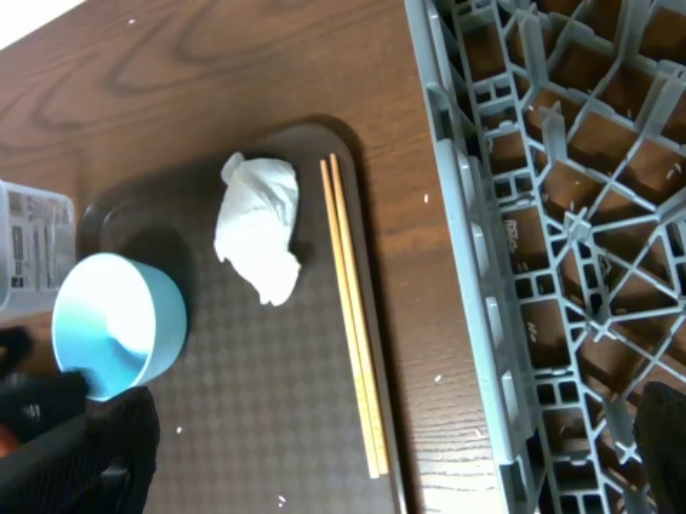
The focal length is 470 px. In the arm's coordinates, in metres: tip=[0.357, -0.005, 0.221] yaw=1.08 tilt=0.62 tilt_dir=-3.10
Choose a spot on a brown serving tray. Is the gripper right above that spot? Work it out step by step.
Brown serving tray: at (235, 383)
Spot straight below the gripper: (500, 354)
Gap right in the image ~ -0.230 m
Gap up in the image ~ -0.043 m
Image right, in the arm's axes = (cos(yaw), sin(yaw)) = (cos(1.08), sin(1.08)) = (0.471, 0.882)
Image up, in the arm's axes = (-sin(yaw), cos(yaw)) = (-0.882, 0.471)
Move = gap right * image right + gap up * image up = -0.230 * (0.471, 0.882) + (-0.043) * (-0.882, 0.471) = (-0.070, -0.223) m
New position = tip + move = (0.357, -0.005) + (-0.070, -0.223) = (0.287, -0.228) m
Distance to move = sqrt((-0.070)**2 + (-0.223)**2) = 0.234 m
Lined up (within 0.02 m)? 0.234 >= 0.02, so no
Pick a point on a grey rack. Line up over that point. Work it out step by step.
Grey rack: at (482, 107)
Spot straight below the gripper: (500, 354)
Gap right in the image ~ -0.019 m
Gap up in the image ~ 0.154 m
Image right, in the arm's axes = (cos(yaw), sin(yaw)) = (cos(1.08), sin(1.08)) = (0.471, 0.882)
Image up, in the arm's axes = (-sin(yaw), cos(yaw)) = (-0.882, 0.471)
Move = gap right * image right + gap up * image up = -0.019 * (0.471, 0.882) + 0.154 * (-0.882, 0.471) = (-0.145, 0.056) m
New position = tip + move = (0.357, -0.005) + (-0.145, 0.056) = (0.212, 0.051) m
Distance to move = sqrt((-0.145)**2 + 0.056**2) = 0.155 m
Lined up before the move (within 0.02 m)? 0.155 >= 0.02, so no
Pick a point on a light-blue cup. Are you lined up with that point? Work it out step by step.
Light-blue cup: at (120, 323)
Spot straight below the gripper: (500, 354)
Gap right in the image ~ -0.358 m
Gap up in the image ~ 0.003 m
Image right, in the arm's axes = (cos(yaw), sin(yaw)) = (cos(1.08), sin(1.08)) = (0.471, 0.882)
Image up, in the arm's axes = (-sin(yaw), cos(yaw)) = (-0.882, 0.471)
Move = gap right * image right + gap up * image up = -0.358 * (0.471, 0.882) + 0.003 * (-0.882, 0.471) = (-0.171, -0.314) m
New position = tip + move = (0.357, -0.005) + (-0.171, -0.314) = (0.186, -0.319) m
Distance to move = sqrt((-0.171)**2 + (-0.314)**2) = 0.358 m
Lined up (within 0.02 m)? 0.358 >= 0.02, so no
